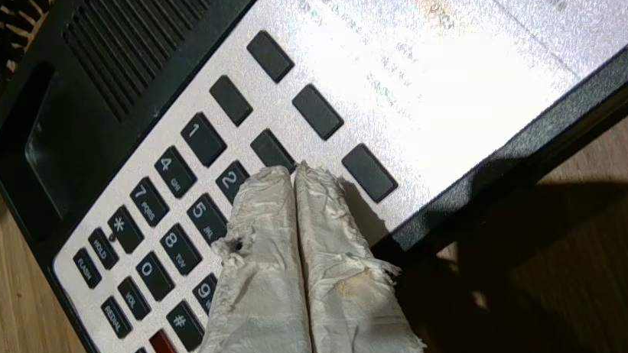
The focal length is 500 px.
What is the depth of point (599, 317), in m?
0.14
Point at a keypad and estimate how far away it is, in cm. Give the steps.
Location: (174, 170)
Opposite edges: (162, 154), (187, 190)
Apparent span = √((187 - 162)² + (190 - 154)²) = 44 px
Actual span ≈ 1.5 cm
Distance = focal length × actual span / apparent span = 500 × 1.5 / 44 = 17.0 cm
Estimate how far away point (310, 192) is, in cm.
10.7
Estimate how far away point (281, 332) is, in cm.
8.0
